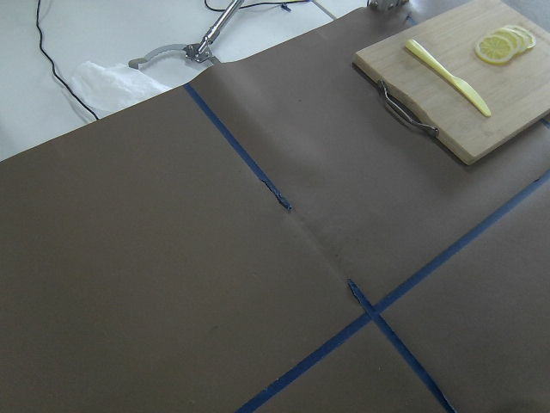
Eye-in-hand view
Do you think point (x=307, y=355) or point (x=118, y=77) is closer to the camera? Point (x=307, y=355)
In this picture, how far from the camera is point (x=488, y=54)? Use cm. 61.5 centimetres
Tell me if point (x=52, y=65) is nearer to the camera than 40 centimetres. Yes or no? No
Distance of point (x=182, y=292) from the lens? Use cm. 41.8 centimetres
